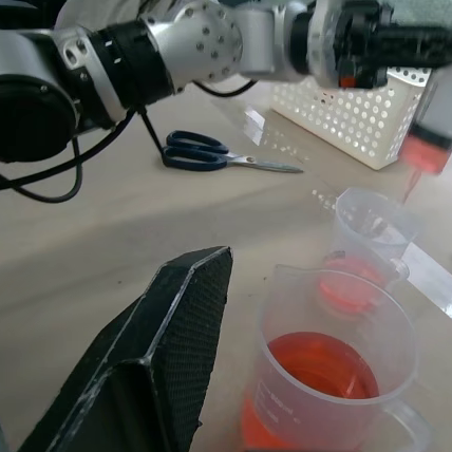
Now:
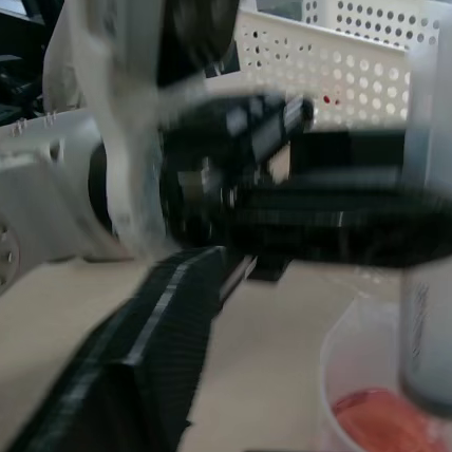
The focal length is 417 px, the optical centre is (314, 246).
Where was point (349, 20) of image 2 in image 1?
hidden
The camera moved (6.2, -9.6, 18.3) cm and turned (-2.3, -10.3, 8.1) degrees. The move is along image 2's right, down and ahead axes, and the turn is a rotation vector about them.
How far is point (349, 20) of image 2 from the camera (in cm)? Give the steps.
In image 1: hidden, so can't triangulate
Depth by eye ≈ 47.6 cm
